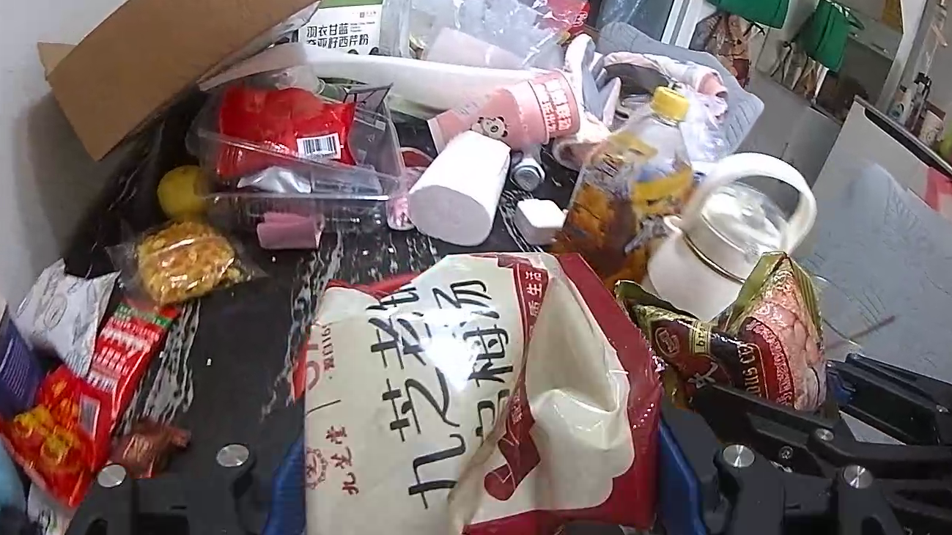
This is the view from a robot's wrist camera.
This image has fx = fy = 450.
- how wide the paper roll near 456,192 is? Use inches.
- That'd be about 2.9 inches.
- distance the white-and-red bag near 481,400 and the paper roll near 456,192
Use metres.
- Around 0.327 metres, point to point.
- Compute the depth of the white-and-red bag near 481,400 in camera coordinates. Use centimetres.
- It's roughly 8.3 centimetres from the lens.
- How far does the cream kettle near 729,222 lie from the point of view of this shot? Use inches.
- The depth is 10.5 inches.
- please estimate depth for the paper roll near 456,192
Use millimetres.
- About 400 millimetres.
